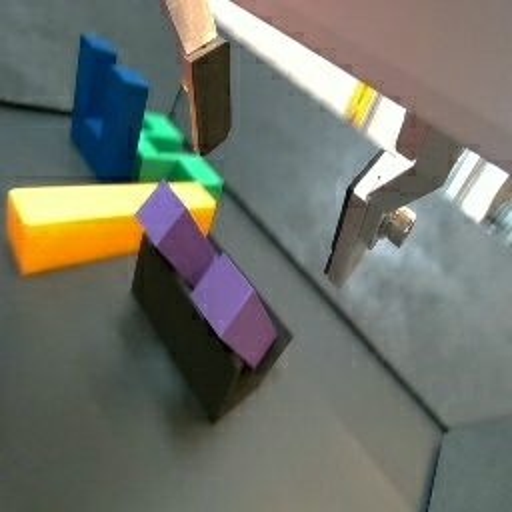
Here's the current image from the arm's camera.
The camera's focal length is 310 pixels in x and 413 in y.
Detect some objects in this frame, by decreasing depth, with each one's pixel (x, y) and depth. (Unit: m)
green block: [161, 143], 0.464 m
green block: [191, 167], 0.433 m
blue block: [111, 101], 0.335 m
yellow rectangular block: [49, 227], 0.239 m
black rectangular holder: [217, 377], 0.224 m
purple zigzag block: [163, 217], 0.222 m
purple zigzag block: [227, 301], 0.193 m

